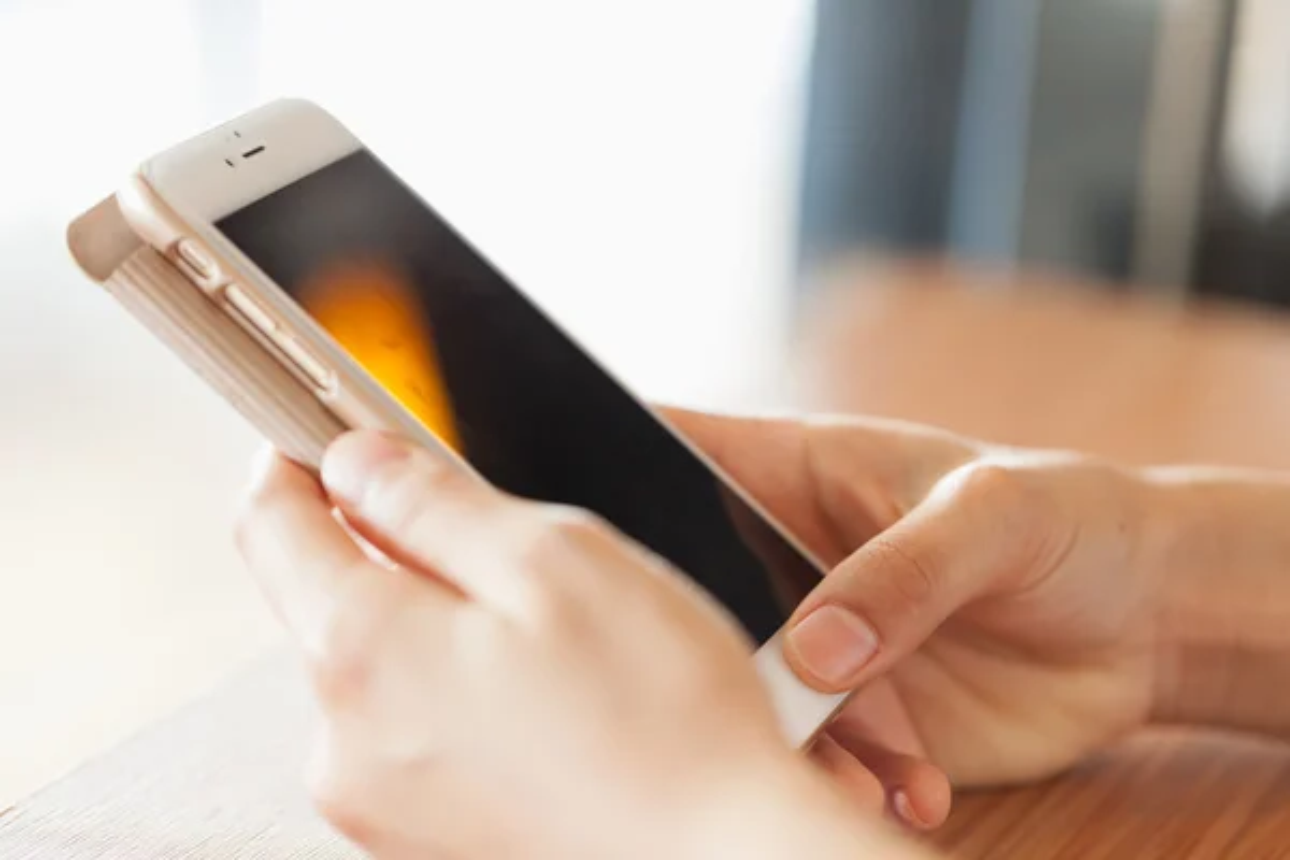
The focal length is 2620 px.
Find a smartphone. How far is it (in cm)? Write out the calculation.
Pixel: (454, 357)
Edges: (170, 151), (841, 699)
Apparent size = √((841 − 170)² + (699 − 151)²) = 866 px
Real size ≈ 13.5 cm
Distance from the camera = focal length × real size / apparent size = 2620 × 13.5 / 866 = 40.8 cm
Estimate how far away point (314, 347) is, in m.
0.38
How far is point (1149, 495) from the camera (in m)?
0.45
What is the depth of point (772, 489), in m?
0.47
